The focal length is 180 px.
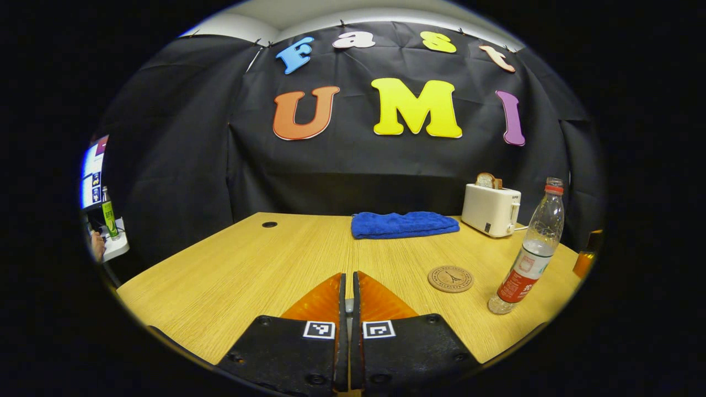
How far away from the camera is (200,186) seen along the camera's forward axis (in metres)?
0.56

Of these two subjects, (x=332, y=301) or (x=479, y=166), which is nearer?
(x=332, y=301)

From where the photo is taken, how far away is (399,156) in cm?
57.6

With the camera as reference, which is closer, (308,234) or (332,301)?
(332,301)

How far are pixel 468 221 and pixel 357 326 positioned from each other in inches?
22.87

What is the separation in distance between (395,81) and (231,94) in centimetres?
82.0

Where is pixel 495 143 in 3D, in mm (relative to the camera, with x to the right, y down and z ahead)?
(570, -262, 483)

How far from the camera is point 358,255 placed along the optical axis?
0.37 meters

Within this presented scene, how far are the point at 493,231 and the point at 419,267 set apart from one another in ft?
0.93

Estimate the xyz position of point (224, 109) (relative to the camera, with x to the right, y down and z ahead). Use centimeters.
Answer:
(-63.4, -52.8, 59.3)

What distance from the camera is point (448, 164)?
0.55 m

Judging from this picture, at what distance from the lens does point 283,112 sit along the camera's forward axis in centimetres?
64.1

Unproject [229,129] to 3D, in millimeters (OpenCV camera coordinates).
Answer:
(-605, -408, 655)

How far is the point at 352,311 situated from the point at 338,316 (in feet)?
0.04

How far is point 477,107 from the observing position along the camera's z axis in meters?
0.47

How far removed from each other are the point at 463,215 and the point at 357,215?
0.38 meters

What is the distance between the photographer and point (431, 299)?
0.21 meters

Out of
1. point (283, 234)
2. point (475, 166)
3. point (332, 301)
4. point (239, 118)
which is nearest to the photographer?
point (332, 301)

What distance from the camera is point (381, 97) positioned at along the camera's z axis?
1.823ft

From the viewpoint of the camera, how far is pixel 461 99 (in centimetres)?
48.6

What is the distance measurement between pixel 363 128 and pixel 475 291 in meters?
0.63

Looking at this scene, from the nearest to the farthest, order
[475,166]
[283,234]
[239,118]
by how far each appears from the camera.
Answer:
[283,234] < [475,166] < [239,118]

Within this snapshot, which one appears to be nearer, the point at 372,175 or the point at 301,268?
the point at 301,268
